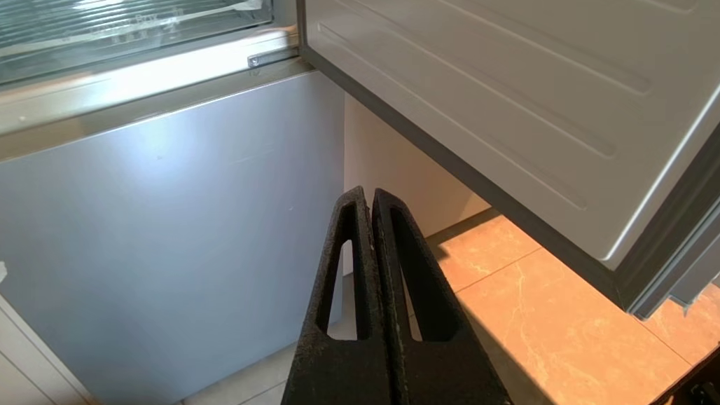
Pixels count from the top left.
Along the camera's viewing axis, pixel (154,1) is 65.9 centimeters out.
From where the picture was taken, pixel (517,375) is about 120.0 centimeters away.
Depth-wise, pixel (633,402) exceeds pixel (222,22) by 45.5 centimeters.
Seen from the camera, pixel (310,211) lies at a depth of 92.2 centimeters.
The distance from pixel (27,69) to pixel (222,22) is 28.0 centimeters.
